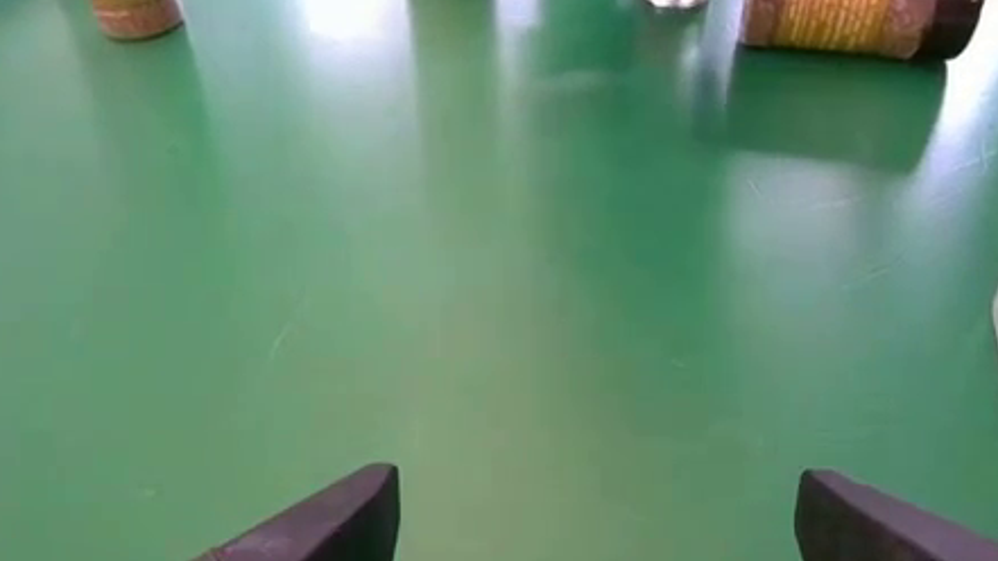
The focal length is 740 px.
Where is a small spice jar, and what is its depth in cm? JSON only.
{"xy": [892, 7], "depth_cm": 33.5}
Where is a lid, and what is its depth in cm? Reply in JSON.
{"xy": [958, 12], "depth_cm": 33.0}
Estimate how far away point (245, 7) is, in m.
0.42
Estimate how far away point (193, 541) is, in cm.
19.7
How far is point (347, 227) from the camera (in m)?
0.28
